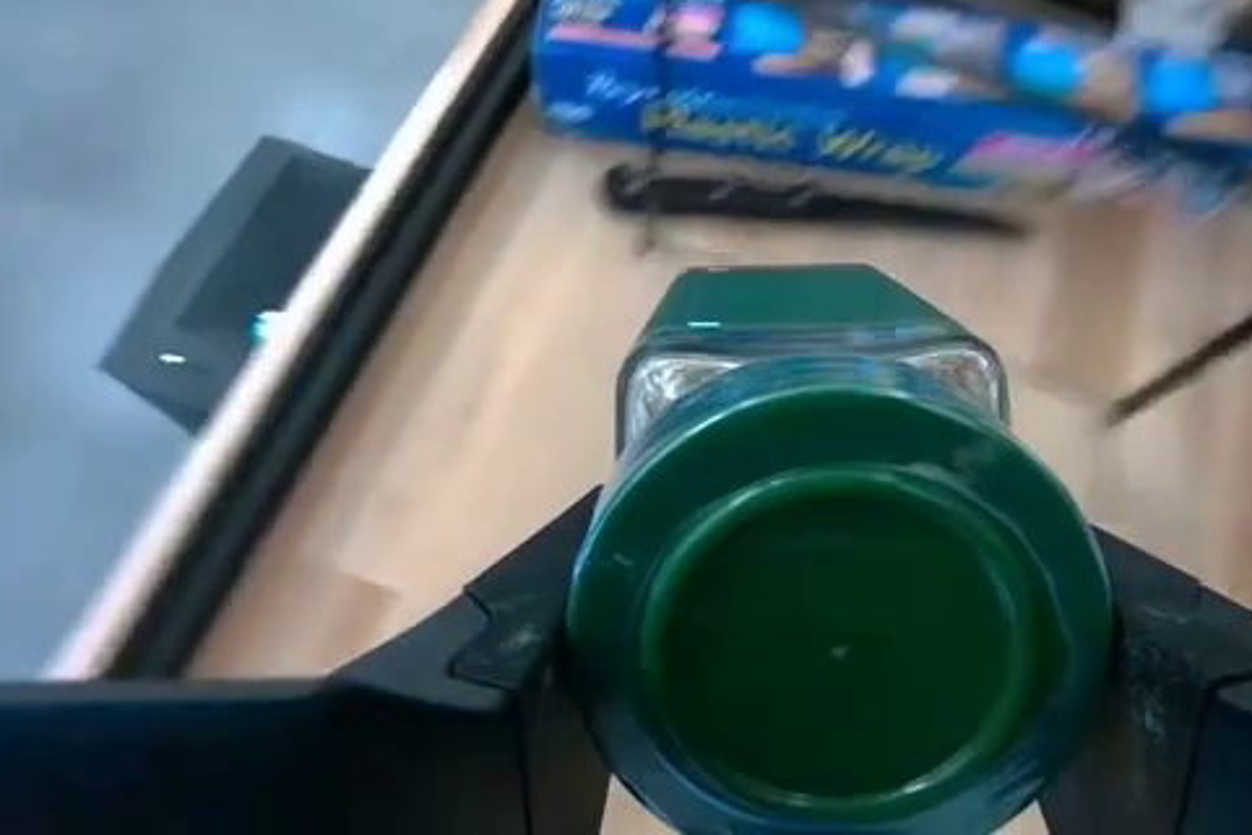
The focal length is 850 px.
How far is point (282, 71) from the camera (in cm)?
132.8
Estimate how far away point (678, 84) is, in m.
0.374
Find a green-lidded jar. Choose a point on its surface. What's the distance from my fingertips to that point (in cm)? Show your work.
Where the fingertips would meet: at (812, 521), depth ≈ 11.0 cm
Green-lidded jar: at (842, 604), depth ≈ 6.9 cm
Forward = object depth − fingertip depth = 6.9 − 11.0 = -4.1 cm
Right of the fingertips ≈ -0.1 cm
Down from the fingertips ≈ 0.0 cm
Distance = √(forward² + right² + down²) = √((-4.1)² + (-0.1)² + 0.0²) = 4.1 cm
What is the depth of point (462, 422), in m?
0.343
